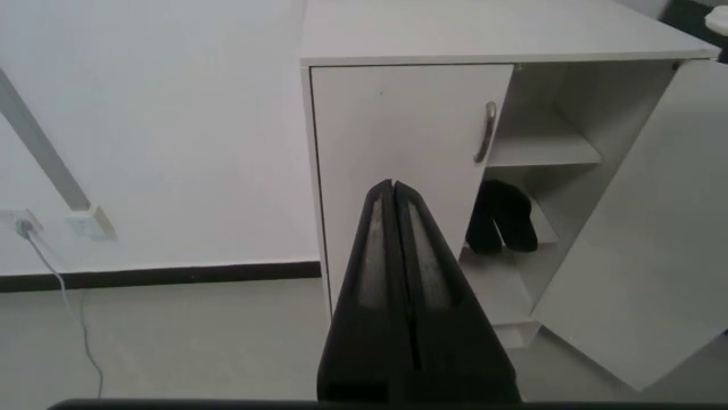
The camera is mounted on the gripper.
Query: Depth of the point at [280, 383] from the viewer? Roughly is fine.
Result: 91 cm
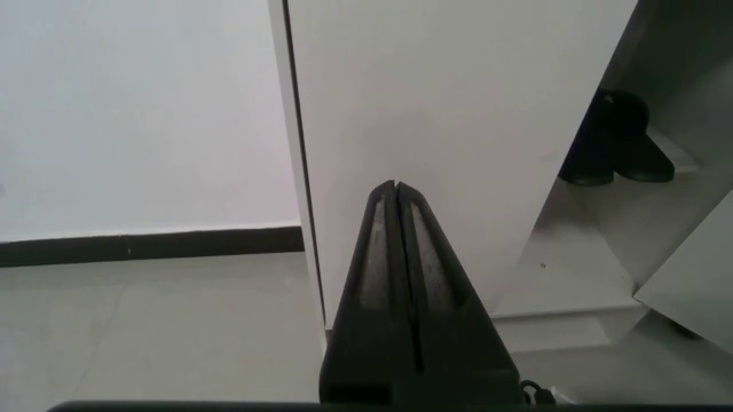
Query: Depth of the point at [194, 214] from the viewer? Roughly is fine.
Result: 71 cm
